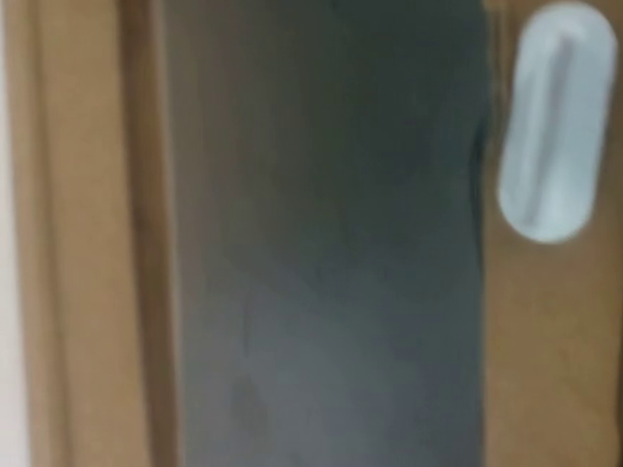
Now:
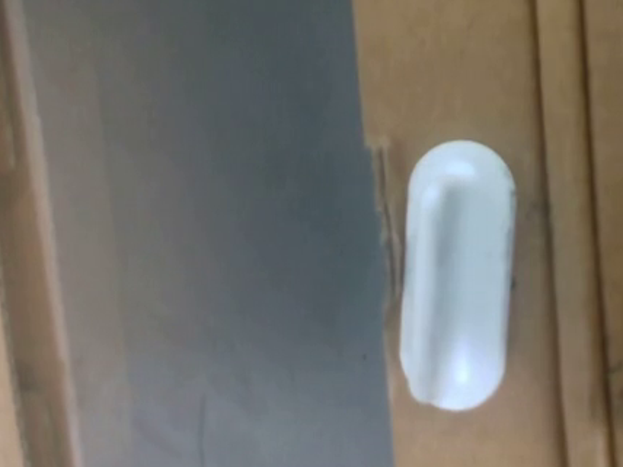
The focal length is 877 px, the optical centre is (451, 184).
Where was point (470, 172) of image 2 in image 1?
[580, 29]
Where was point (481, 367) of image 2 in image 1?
[572, 205]
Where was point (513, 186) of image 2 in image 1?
[616, 46]
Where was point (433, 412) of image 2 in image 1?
[524, 242]
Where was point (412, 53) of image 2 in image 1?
out of view
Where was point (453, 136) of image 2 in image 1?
out of view
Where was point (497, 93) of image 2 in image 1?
out of view
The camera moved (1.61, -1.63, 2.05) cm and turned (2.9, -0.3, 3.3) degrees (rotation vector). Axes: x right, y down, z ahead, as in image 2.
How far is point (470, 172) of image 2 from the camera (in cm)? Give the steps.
Match in image 1: (580, 29)
Lens distortion: small
With the camera's turn undone = (580, 29) rotated by (-2.9, 0.3, -3.3) degrees = (576, 67)
Shift in x = 576 - 470 = 106 px
Pixels from centre = 576 - 451 = 125 px
Depth = (focal length · move right - pixels from centre · move ahead) / shift = (877 · 1.61 - 125 · 2.05) / 106 = (1411.97 - 256.25) / 106 = 1155.72 / 106 = 10.9 cm
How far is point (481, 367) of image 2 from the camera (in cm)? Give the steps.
Match in image 1: (572, 205)
Lens distortion: small
With the camera's turn undone = (572, 205) rotated by (-2.9, 0.3, -3.3) degrees = (579, 242)
Shift in y = 242 - 367 = -125 px
Pixels from centre = 242 - 184 = 58 px
Depth = (focal length · move down - pixels from centre · move ahead) / shift = (877 · (-1.63) - 58 · 2.05) / (-125) = (-1429.51 - 118.9) / (-125) = -1548.41 / (-125) = 12.4 cm
